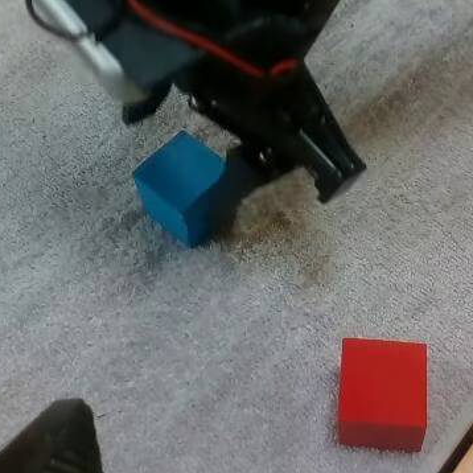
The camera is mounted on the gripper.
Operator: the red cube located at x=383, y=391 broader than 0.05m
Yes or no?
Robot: No
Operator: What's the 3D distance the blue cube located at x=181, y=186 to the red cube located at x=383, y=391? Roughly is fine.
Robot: 0.15m
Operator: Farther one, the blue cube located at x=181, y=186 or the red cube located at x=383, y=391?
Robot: The blue cube
